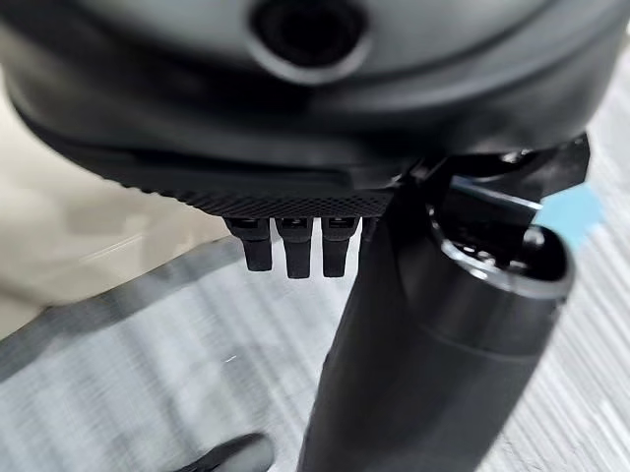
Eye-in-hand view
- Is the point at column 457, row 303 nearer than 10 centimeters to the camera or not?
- Yes.
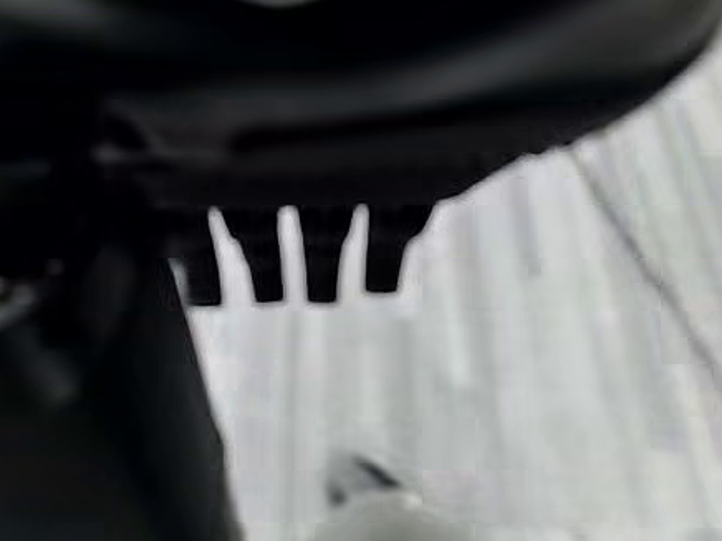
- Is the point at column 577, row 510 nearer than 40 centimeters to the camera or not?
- No.
